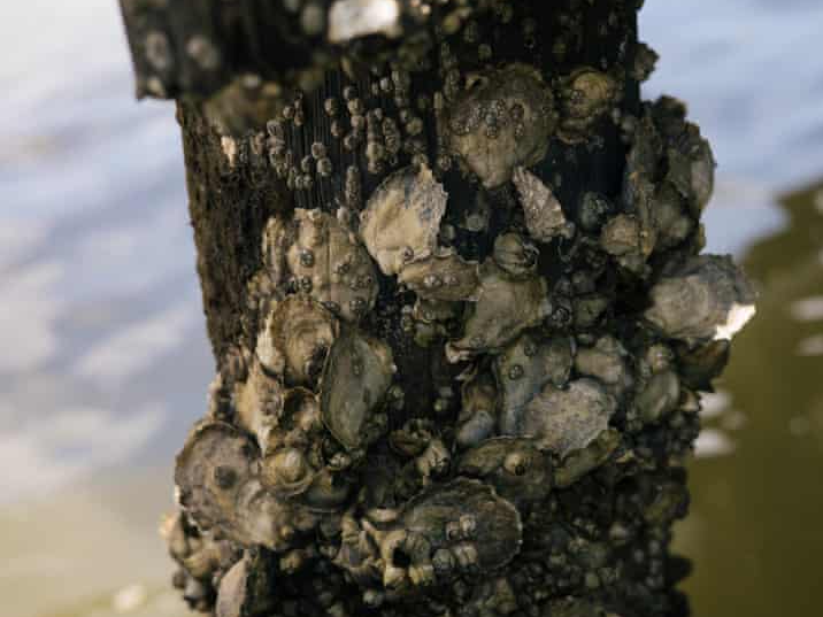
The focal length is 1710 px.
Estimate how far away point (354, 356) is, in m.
0.817
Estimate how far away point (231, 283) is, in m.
0.873
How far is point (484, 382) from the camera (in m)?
0.842
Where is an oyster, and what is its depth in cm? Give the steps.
Pixel: (229, 487)
Endpoints: (190, 433), (276, 549)
Size in pixels = √((276 - 190)² + (549 - 433)²) = 144 px
Actual size ≈ 7.3 cm
Depth = focal length · actual size / size in pixels = 1710 · 7.3 / 144 = 86.7 cm
